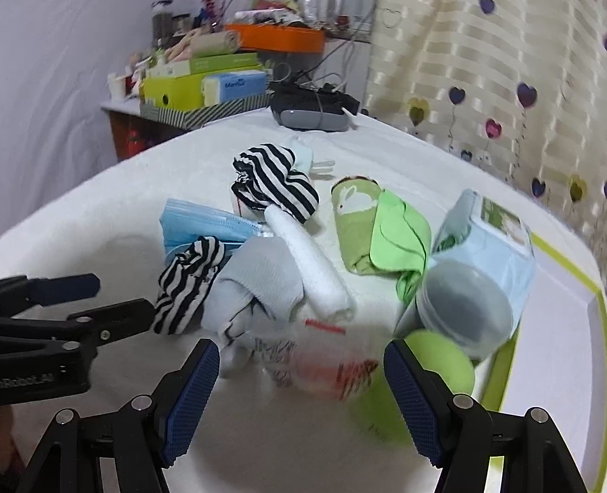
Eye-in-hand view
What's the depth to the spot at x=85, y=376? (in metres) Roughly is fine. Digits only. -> 0.08
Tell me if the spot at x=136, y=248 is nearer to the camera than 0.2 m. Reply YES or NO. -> NO
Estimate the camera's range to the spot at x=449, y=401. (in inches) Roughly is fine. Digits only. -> 3
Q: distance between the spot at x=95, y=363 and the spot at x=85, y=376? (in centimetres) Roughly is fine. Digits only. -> 10
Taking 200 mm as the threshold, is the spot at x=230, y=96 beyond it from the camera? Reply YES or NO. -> YES
